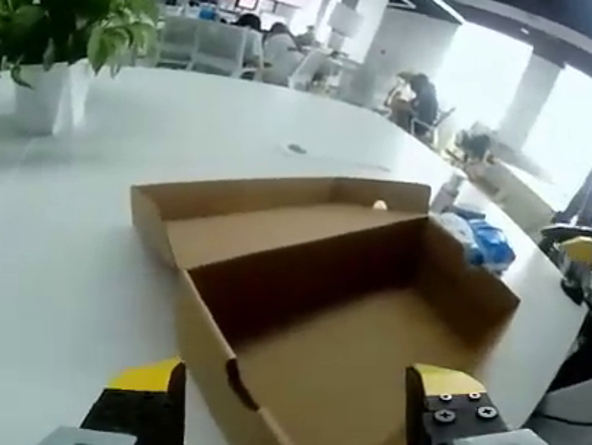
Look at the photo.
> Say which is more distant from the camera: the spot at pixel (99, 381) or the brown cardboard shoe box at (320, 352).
The brown cardboard shoe box at (320, 352).
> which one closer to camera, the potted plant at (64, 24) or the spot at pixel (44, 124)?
The potted plant at (64, 24).
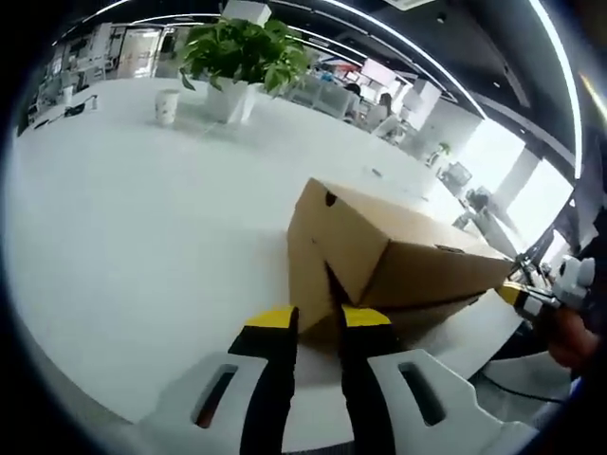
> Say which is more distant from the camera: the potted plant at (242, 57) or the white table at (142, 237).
The potted plant.
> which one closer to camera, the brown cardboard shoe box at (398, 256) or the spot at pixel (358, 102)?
The brown cardboard shoe box at (398, 256).
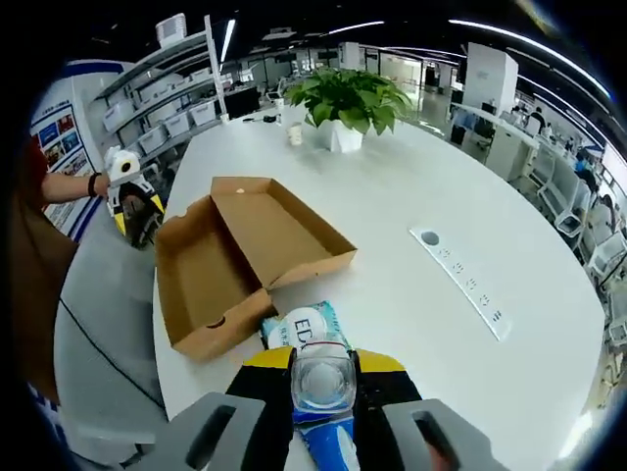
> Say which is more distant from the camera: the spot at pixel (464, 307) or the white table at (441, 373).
The spot at pixel (464, 307).
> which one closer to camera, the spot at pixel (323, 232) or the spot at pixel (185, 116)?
The spot at pixel (323, 232).
